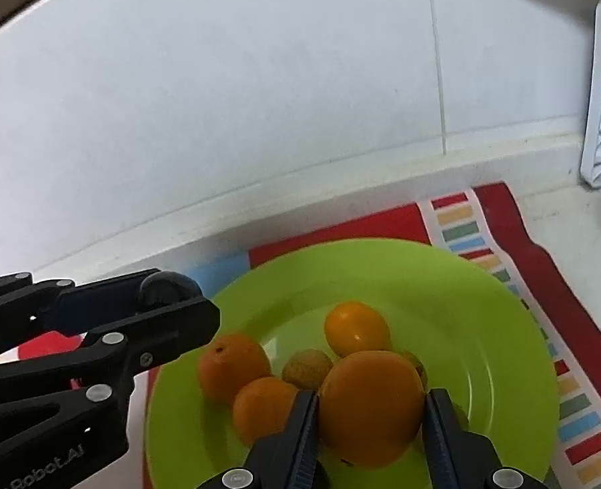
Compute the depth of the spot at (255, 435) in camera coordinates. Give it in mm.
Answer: 172 mm
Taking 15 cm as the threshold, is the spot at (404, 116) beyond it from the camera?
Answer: Yes
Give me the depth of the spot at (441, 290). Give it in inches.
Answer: 9.1 in
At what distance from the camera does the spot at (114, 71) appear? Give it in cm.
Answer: 22.8 cm
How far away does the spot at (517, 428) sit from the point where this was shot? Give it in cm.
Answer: 15.2 cm
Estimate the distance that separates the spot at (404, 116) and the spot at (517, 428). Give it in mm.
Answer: 212 mm
